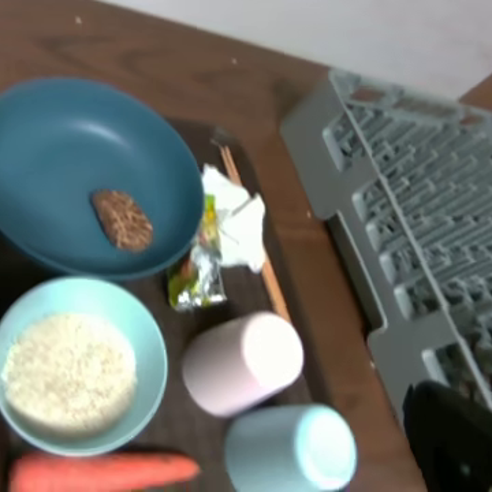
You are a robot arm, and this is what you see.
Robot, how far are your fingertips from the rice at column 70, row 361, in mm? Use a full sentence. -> Distance from the claw tips to the rice at column 70, row 361 is estimated at 253 millimetres.
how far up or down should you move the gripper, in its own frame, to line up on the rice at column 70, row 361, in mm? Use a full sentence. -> The up/down move of the end effector in its own frame that lines it up with the rice at column 70, row 361 is 146 millimetres down.
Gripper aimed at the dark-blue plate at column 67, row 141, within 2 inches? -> No
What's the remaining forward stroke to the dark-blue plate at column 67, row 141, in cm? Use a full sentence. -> Measured along the approach axis, the fingertips are short of the dark-blue plate at column 67, row 141 by 35.2 centimetres.
